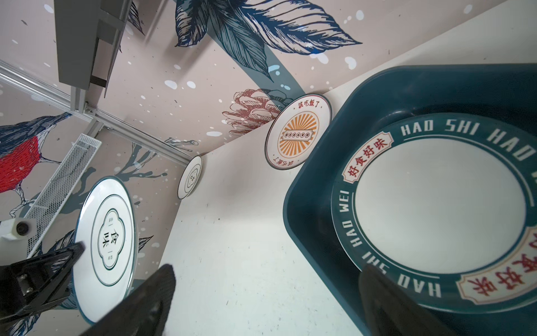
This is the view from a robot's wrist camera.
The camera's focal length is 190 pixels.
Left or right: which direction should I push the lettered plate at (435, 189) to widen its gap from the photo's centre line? right
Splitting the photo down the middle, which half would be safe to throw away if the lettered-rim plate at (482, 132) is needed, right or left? left
